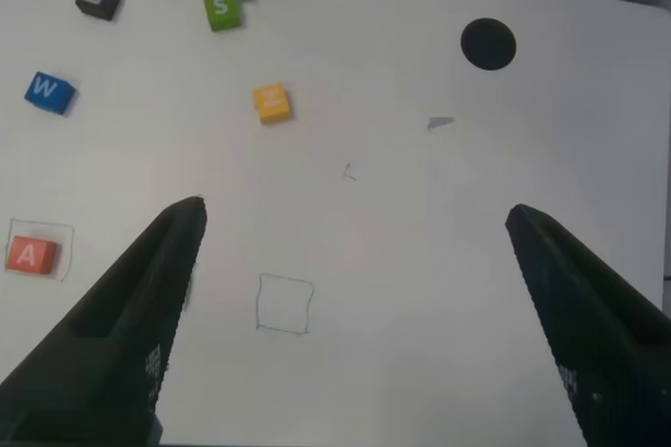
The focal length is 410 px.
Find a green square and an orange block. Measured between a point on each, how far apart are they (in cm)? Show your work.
Green square: at (228, 23), depth ≈ 40.0 cm
Orange block: at (30, 258), depth ≈ 35.3 cm
Gap across the image ≈ 27.8 cm
Depth gap = 40.0 - 35.3 = 4.7 cm
Distance = √(gap across the image² + depth gap²) = √(27.8² + 4.7²) = 28.2 cm
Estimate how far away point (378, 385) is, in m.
0.370
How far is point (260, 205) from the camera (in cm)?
38.7
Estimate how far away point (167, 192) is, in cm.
38.3
